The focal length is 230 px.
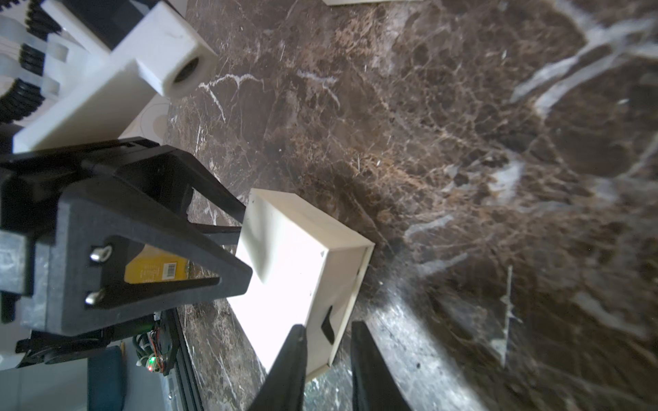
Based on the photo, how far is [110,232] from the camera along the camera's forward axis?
3.69 inches

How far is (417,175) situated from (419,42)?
64 mm

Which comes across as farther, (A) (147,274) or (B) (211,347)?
(A) (147,274)

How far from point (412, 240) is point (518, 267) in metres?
0.041

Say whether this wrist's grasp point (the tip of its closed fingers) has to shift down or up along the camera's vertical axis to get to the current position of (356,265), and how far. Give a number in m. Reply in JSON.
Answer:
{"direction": "up", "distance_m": 0.021}

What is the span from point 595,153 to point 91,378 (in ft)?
3.055

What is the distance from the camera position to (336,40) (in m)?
0.157

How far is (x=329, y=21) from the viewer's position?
0.532ft

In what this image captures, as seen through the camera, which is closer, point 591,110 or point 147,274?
point 591,110

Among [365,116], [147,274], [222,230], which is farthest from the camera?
[147,274]

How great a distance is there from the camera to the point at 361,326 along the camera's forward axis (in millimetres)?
89

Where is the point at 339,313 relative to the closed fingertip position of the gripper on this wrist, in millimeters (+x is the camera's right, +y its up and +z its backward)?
(6, -6, -33)

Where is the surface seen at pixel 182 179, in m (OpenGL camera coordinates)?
(-0.103, 0.017, -0.163)

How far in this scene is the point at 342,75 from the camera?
5.92 inches

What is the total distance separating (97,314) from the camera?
0.103 meters

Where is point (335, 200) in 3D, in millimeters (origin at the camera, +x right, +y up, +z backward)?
(5, 2, -148)

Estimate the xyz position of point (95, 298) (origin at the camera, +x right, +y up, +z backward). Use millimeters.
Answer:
(-104, -39, -103)

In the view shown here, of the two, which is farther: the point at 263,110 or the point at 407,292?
the point at 263,110

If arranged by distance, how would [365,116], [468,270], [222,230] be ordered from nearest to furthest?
[468,270], [365,116], [222,230]

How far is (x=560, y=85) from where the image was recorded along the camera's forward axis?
8.0cm

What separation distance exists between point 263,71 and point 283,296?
0.195m

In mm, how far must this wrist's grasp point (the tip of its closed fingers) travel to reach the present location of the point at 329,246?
34

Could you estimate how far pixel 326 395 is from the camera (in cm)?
14.4

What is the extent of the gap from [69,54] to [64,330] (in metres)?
0.112

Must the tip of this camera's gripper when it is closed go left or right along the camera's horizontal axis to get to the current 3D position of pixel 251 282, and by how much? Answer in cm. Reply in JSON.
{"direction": "left", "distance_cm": 4.8}

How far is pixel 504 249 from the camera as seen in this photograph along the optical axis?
0.289 feet

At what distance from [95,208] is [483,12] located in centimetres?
17.4
